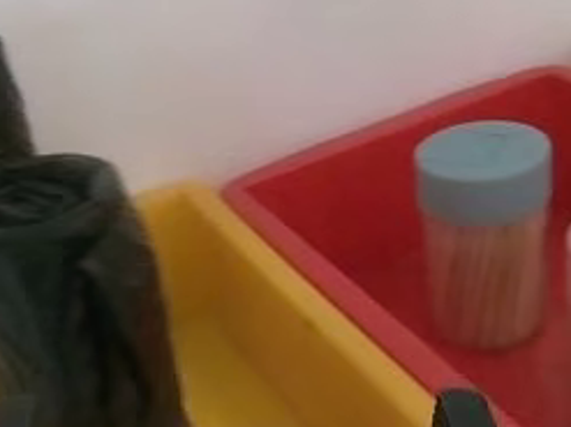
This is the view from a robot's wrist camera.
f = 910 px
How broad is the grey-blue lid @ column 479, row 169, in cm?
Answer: 4.8 cm.
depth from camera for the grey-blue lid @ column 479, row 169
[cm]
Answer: 33.9 cm.
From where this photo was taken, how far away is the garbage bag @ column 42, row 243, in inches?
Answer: 7.1 in.
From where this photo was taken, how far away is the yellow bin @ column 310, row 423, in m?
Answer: 0.349 m.
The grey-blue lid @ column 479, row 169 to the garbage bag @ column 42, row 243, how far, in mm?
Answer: 213 mm.
